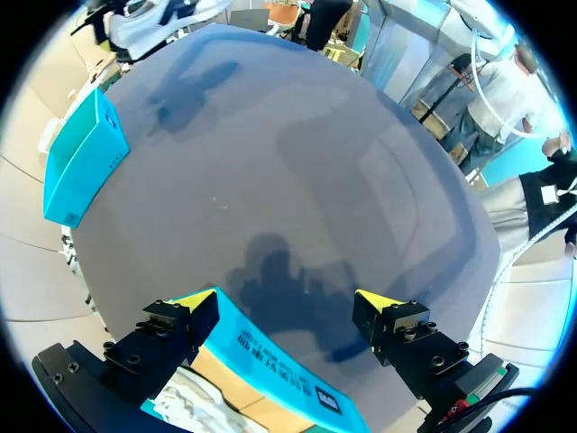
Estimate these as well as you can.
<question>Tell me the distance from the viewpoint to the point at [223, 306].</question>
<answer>roughly 24.7 cm</answer>
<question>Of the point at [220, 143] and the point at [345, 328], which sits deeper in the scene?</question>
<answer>the point at [220, 143]</answer>
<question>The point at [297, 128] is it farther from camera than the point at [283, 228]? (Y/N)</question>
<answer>Y</answer>
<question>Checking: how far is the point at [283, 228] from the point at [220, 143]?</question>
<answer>roughly 21.7 cm</answer>
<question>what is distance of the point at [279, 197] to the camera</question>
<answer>roughly 32.9 cm</answer>
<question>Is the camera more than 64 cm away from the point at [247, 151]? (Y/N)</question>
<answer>N</answer>
